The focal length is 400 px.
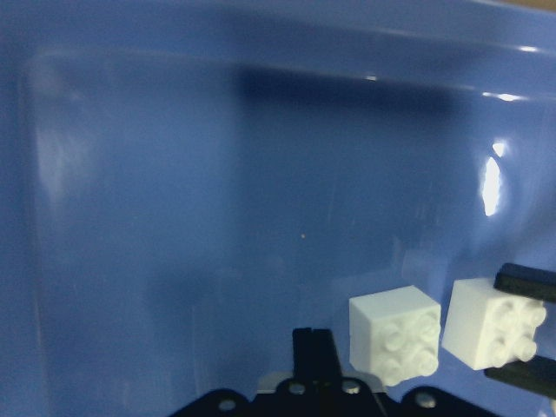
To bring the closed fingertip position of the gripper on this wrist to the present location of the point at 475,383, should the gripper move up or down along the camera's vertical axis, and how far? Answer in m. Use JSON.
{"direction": "down", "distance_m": 0.034}

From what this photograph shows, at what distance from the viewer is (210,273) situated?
0.501ft

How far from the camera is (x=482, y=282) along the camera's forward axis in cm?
18.0

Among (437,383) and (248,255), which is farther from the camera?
(437,383)

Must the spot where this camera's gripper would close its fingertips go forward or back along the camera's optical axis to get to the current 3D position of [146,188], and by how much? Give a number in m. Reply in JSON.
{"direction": "back", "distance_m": 0.022}

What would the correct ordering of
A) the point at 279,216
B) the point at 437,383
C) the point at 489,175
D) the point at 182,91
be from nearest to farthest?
1. the point at 182,91
2. the point at 279,216
3. the point at 489,175
4. the point at 437,383

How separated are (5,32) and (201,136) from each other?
0.198 ft

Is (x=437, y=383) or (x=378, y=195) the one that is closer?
(x=378, y=195)

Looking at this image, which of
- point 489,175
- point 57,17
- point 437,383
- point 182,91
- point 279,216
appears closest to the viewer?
point 57,17

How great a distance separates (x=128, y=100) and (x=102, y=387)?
0.346 ft

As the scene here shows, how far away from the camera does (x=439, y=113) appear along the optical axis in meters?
0.165

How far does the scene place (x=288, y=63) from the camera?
13.9cm

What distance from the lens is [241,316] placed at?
16.1 centimetres

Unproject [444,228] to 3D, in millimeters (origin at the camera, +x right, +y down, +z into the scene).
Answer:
(73, 8, 180)

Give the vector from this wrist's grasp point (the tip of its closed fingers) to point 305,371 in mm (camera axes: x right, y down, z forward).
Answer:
(-5, -7, -35)

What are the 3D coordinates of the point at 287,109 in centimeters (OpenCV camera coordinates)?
(0.3, -3.7, 14.6)

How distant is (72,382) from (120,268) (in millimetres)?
47

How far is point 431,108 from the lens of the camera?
6.42 inches

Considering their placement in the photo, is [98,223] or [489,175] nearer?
[98,223]

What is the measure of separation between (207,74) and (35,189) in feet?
0.218

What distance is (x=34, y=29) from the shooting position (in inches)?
4.22

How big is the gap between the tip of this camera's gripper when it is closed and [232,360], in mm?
33

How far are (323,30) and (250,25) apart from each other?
0.071ft

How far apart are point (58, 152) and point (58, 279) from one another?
0.043m

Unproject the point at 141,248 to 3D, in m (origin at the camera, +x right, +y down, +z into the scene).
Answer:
(-0.049, 0.013, 0.143)

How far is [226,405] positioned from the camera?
0.104 metres

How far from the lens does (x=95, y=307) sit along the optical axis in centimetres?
14.3
